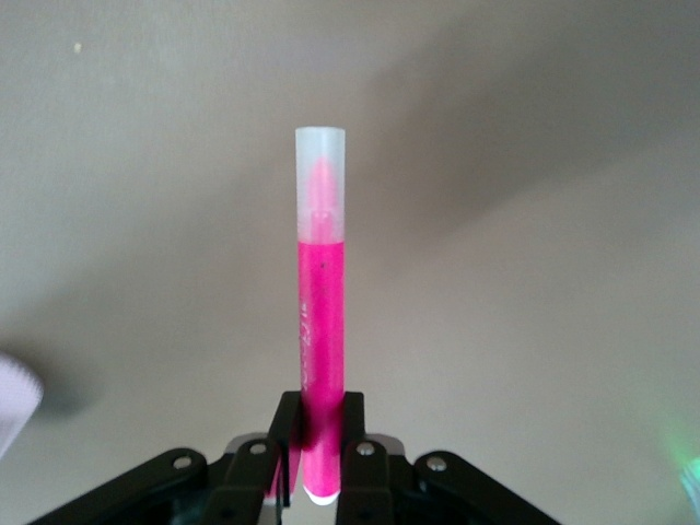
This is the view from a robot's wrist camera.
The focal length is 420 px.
What is the Euclidean distance between the surface at (80, 405) and the surface at (313, 362)? Report lengths in m.
0.33
Quick sanity check: the pen seen at (321, 317) more than 0.09 m out from the camera?
Yep
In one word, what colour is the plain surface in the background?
Grey
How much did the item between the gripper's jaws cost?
I can't tell its price from the photo.
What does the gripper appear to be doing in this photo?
It appears to be gripping or picking up an upright marker.
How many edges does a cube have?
A cube has 12 edges.
